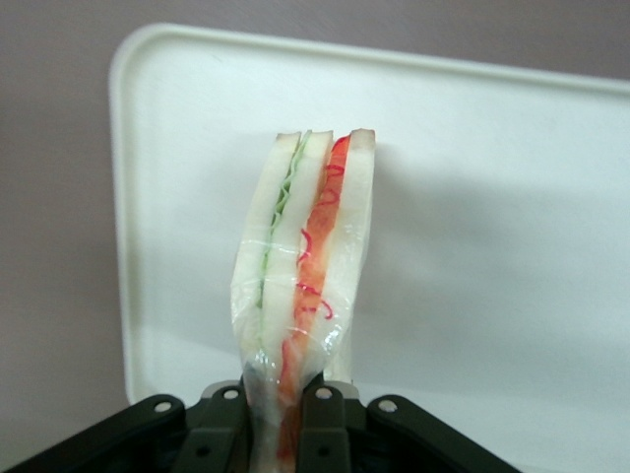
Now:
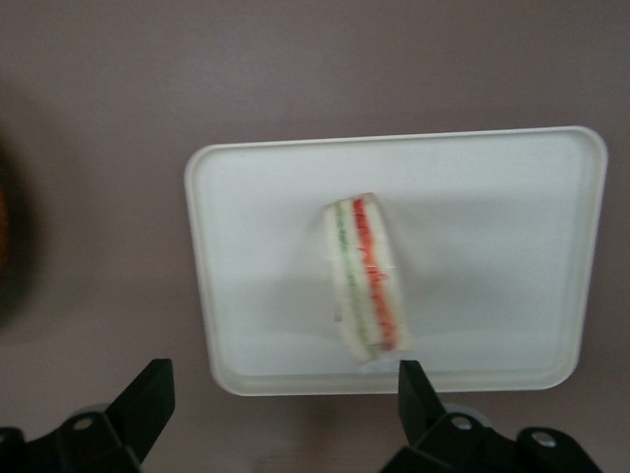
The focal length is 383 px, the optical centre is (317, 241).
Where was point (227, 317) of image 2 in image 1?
[148, 314]
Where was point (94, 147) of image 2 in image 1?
out of view
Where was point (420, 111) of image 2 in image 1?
[539, 28]
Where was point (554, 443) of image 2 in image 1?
on the gripper
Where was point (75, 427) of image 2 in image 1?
on the gripper
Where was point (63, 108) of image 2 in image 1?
out of view
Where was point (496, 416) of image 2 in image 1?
out of view
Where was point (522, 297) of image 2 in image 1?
[615, 378]
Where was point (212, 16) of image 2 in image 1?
out of view
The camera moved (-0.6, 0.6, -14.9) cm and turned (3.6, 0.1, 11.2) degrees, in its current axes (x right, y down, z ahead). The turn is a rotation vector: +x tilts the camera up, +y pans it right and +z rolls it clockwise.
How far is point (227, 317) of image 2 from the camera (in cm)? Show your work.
Same point in image 1: (148, 314)
Lens distortion: small
Without the rotation = (148, 314) rotated by (-3.6, -0.1, -11.2) degrees = (164, 371)
Disparity in x = 164 - 227 = -63 px
Pixels from centre = 164 - 317 = -153 px
Depth = (focal length · move right - pixels from centre · move ahead) / disparity = (383 · (-0.6) - (-153) · (-14.9)) / (-63) = (-229.8 - 2279.7) / (-63) = -2509.5 / (-63) = 39.8 cm
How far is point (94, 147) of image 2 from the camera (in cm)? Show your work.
Same point in image 1: out of view, so can't triangulate
Depth ≈ 35.9 cm
